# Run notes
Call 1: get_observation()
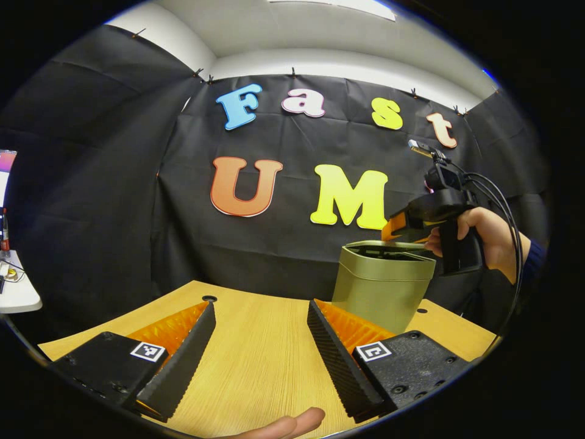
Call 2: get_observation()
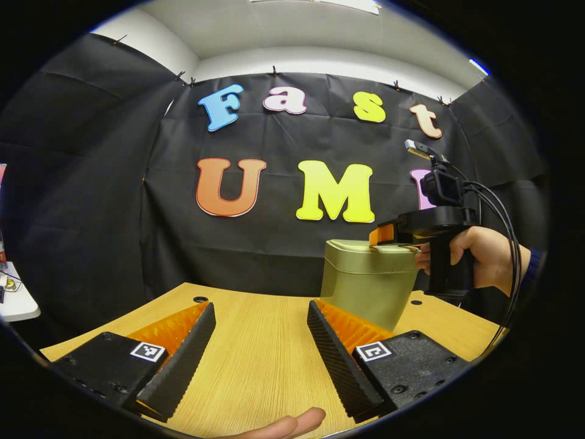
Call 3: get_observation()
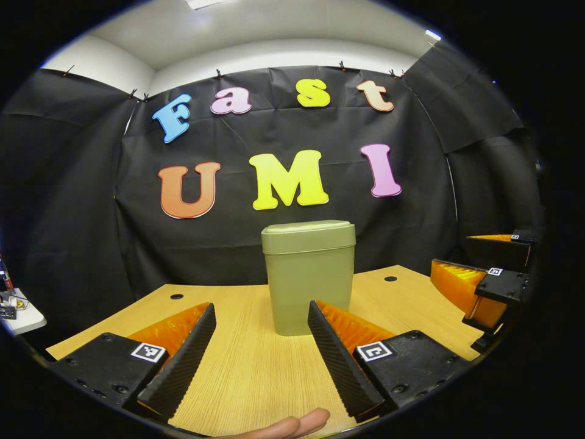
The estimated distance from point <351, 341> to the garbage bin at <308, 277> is 27 cm.
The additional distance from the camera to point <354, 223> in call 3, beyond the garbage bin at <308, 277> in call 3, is 47 cm.
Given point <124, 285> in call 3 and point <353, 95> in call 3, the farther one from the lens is point <353, 95> in call 3.
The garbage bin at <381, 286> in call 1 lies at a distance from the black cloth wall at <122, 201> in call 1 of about 84 cm.
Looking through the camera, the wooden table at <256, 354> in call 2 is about 31 cm away.
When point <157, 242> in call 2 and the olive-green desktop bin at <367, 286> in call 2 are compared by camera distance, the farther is point <157, 242> in call 2.
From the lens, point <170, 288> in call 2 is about 68 cm away.
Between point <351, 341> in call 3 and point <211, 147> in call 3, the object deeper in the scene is point <211, 147> in call 3.
